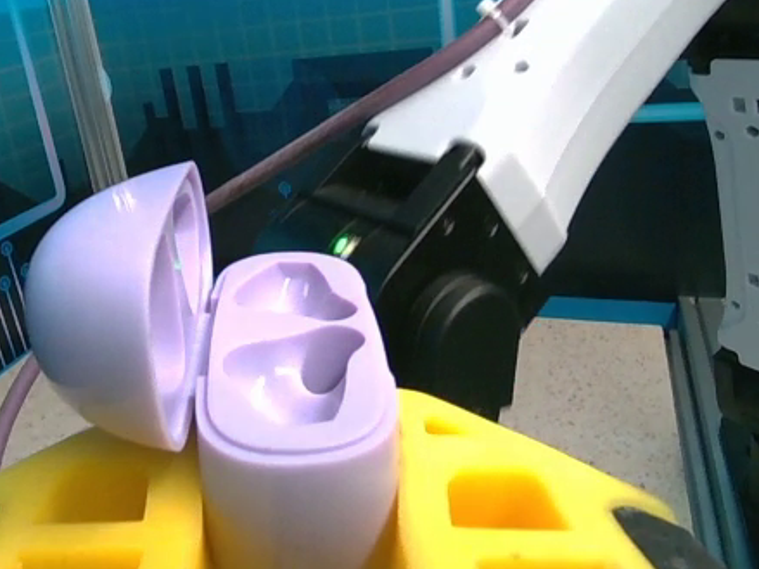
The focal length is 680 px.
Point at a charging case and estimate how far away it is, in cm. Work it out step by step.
Location: (267, 357)
Opposite edges: (90, 198), (390, 541)
Apparent span = √((390 − 90)² + (541 − 198)²) = 456 px
Physical span ≈ 4.5 cm
Distance = focal length × physical span / apparent span = 680 × 4.5 / 456 = 6.7 cm
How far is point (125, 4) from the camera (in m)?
0.89
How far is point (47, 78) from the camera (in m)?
0.90
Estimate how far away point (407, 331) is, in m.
0.17
